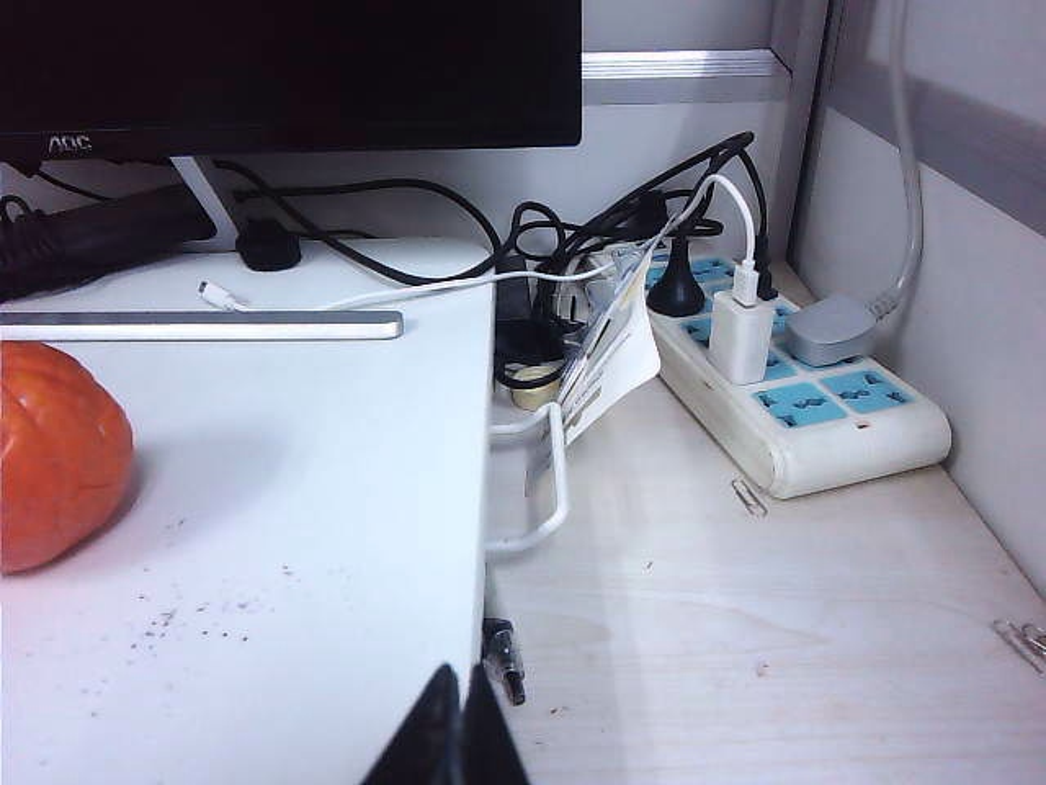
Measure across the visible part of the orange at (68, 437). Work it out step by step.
True size ≈ 6.7 cm
Edges: (68, 354), (68, 553)
Size in pixels = 553 - 354 = 199 px
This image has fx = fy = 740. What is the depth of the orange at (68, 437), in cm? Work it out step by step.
Distance from the camera = focal length × true size / size in pixels = 740 × 6.7 / 199 = 24.9 cm
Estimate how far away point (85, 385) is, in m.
0.250
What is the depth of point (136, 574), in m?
0.248
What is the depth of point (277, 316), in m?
0.405
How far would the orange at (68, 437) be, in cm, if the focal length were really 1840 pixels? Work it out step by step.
Distance from the camera = focal length × true size / size in pixels = 1840 × 6.7 / 199 = 61.9 cm
